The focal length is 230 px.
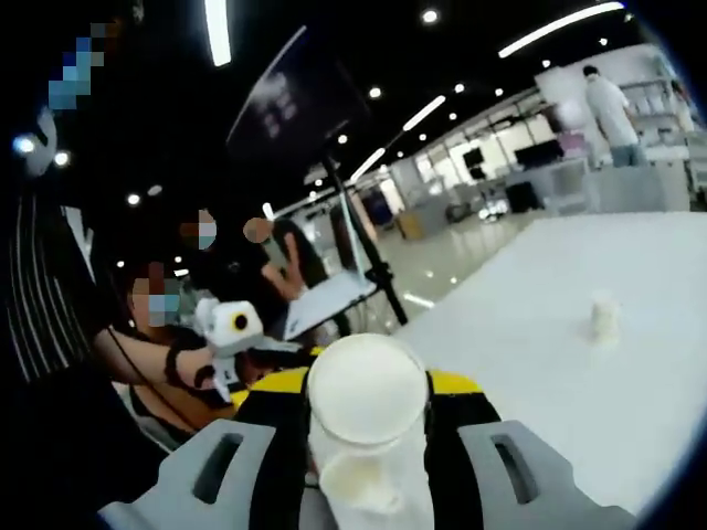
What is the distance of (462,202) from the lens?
496.8 cm

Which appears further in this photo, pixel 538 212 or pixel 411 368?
pixel 538 212

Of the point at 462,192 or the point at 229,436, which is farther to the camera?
the point at 462,192

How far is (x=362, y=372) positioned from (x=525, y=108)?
605.6 centimetres

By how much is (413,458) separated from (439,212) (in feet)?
17.518

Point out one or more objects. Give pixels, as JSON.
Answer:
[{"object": "board", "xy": [331, 293]}, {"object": "small cup", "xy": [601, 317]}, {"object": "table", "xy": [619, 410]}]

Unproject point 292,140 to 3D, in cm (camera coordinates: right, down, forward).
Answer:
(-20.0, -35.1, 54.9)

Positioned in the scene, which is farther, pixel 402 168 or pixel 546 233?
pixel 402 168

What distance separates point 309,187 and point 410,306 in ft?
12.031

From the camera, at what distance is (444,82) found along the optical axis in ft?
9.407

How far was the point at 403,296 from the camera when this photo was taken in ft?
10.193

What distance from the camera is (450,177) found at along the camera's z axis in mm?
4898

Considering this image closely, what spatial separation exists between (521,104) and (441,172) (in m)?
2.755

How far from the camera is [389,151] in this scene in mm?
4949

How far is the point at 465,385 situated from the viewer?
8.7 cm

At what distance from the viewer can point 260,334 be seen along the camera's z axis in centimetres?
29.3

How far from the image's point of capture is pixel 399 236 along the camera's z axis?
17.854 feet

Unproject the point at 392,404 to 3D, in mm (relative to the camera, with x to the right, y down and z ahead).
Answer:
(11, 56, 85)
